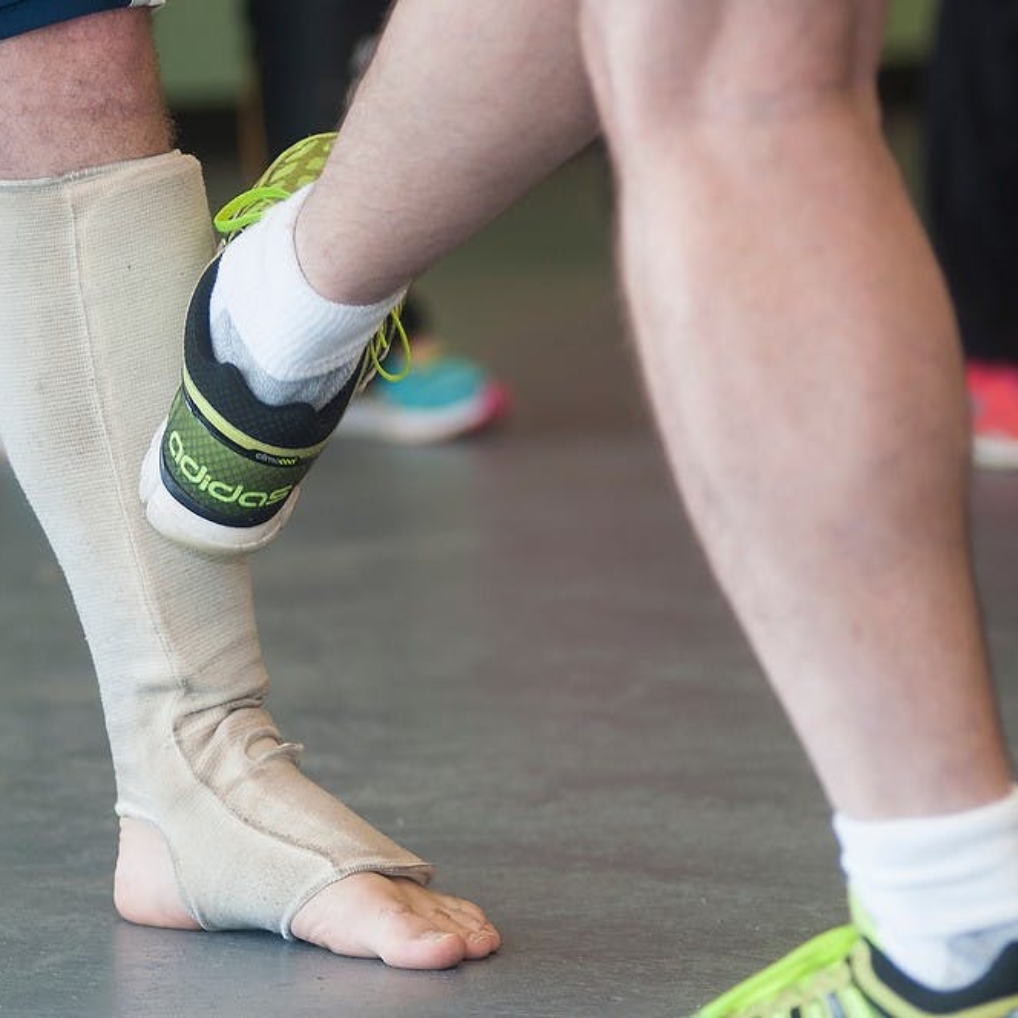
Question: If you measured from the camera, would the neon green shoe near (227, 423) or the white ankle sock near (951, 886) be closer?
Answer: The white ankle sock

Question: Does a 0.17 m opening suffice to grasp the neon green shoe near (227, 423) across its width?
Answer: Yep

